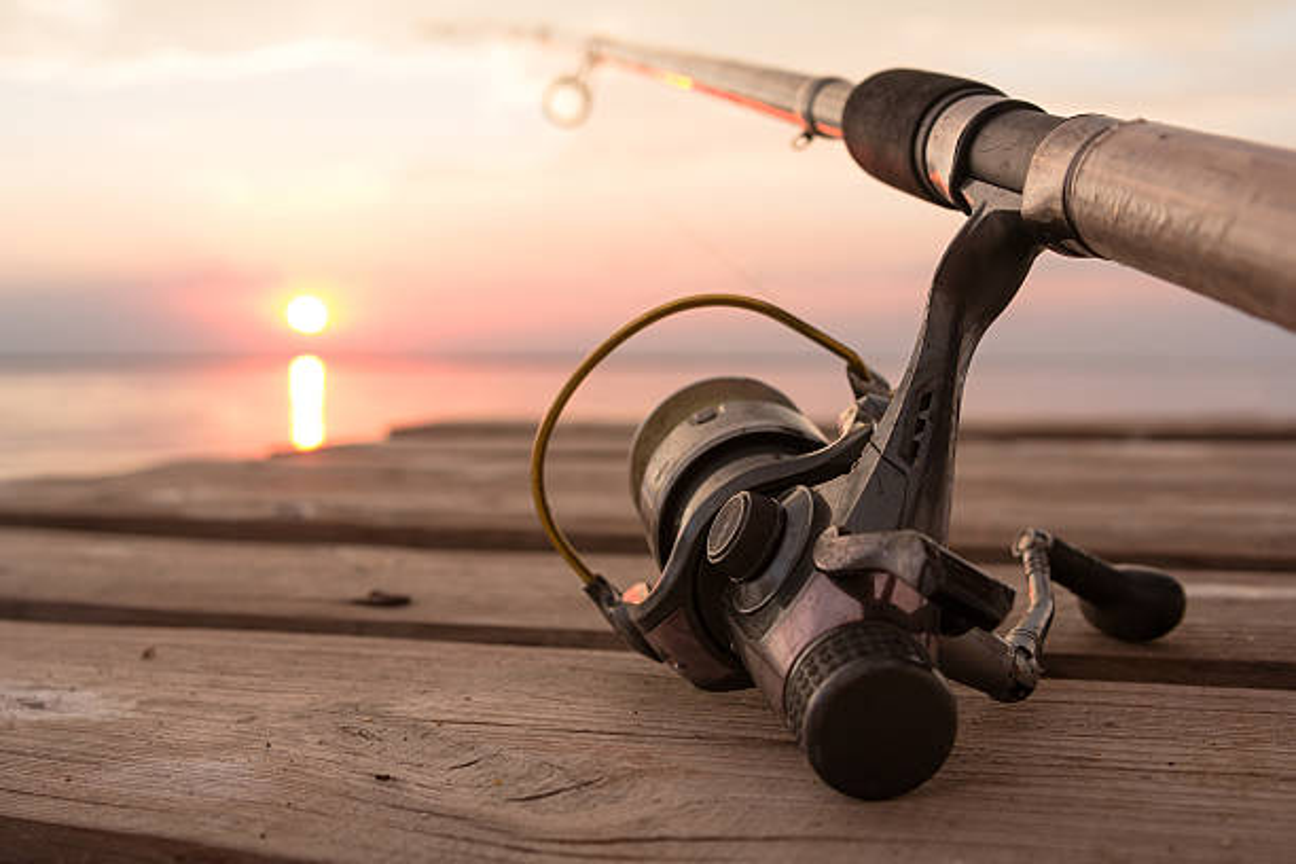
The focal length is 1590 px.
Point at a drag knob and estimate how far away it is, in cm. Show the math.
Position in the image: (871, 710)
Opposite edges: (824, 634), (915, 784)
Size in the image = sqrt((915 - 824)^2 + (784 - 634)^2) = 175 px
Physical size: about 3.2 cm
Distance from the camera = focal length * physical size / size in the image = 1590 * 3.2 / 175 = 29.1 cm
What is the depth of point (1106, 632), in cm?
36.9
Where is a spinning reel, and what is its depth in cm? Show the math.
Position in the image: (882, 483)
Opposite edges: (742, 687), (1091, 115)
Size in the image = sqrt((1091 - 742)^2 + (687 - 115)^2) = 670 px
Physical size: about 12.8 cm
Distance from the camera = focal length * physical size / size in the image = 1590 * 12.8 / 670 = 30.4 cm
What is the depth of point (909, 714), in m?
0.29
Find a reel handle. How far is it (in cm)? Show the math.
Position in the image: (1119, 594)
Opposite edges: (1049, 560), (1178, 621)
Size in the image = sqrt((1178 - 1049)^2 + (621 - 560)^2) = 143 px
Physical size: about 3.2 cm
Distance from the camera = focal length * physical size / size in the image = 1590 * 3.2 / 143 = 35.6 cm
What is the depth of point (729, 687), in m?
0.33
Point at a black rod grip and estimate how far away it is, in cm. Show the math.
Position in the image: (901, 123)
Opposite edges: (869, 172), (932, 73)
Size in the image = sqrt((932 - 869)^2 + (172 - 73)^2) = 117 px
Physical size: about 2.8 cm
Distance from the camera = focal length * physical size / size in the image = 1590 * 2.8 / 117 = 38.1 cm
